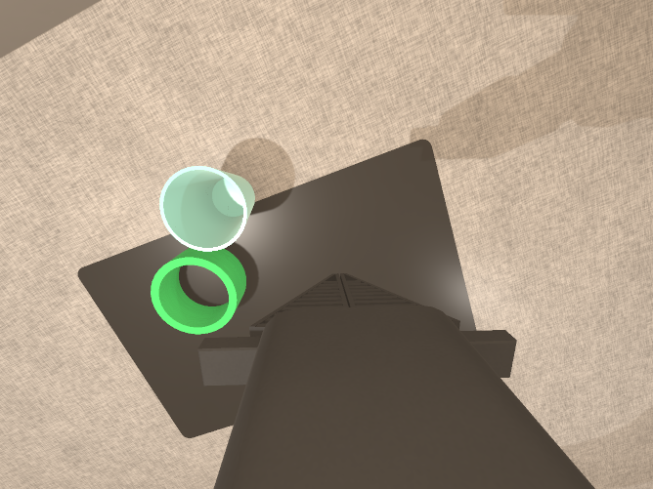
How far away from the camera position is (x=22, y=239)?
32.7 cm

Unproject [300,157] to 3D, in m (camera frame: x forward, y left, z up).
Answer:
(0.317, 0.029, 0.099)

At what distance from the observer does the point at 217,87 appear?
29.2cm

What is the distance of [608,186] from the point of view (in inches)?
13.59

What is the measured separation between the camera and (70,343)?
1.213ft

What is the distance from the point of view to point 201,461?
440mm

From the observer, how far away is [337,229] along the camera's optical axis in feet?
1.124

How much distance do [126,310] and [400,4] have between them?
1.548 feet

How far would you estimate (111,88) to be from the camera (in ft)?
0.941

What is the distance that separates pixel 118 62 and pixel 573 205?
0.534m

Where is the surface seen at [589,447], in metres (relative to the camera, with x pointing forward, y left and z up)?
(0.468, -0.419, -0.322)

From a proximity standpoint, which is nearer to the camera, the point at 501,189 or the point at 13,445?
the point at 501,189

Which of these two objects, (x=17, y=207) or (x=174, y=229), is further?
(x=17, y=207)

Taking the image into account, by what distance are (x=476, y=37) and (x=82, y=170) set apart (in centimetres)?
44.8

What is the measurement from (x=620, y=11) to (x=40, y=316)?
29.49 inches

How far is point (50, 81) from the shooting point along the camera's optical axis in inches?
11.10

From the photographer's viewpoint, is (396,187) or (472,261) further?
(472,261)

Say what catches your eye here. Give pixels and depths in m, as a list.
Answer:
- cup [206,207]: 0.305 m
